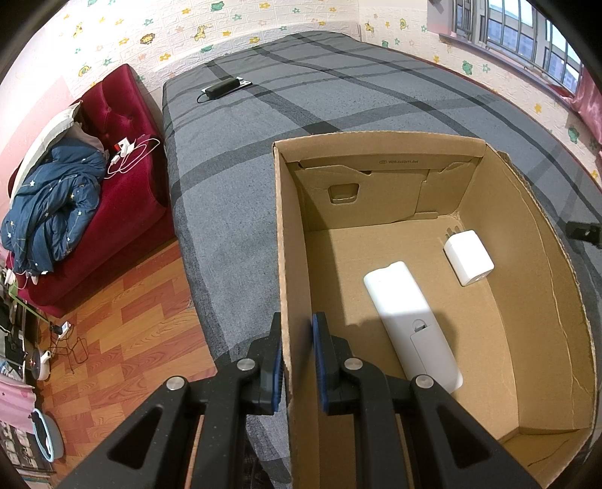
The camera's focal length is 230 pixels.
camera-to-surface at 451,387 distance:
13.8 cm.
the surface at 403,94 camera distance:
45.6 cm.
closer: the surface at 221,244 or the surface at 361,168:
The surface at 361,168.
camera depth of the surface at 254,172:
32.6 cm.
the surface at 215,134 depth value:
42.1 cm.
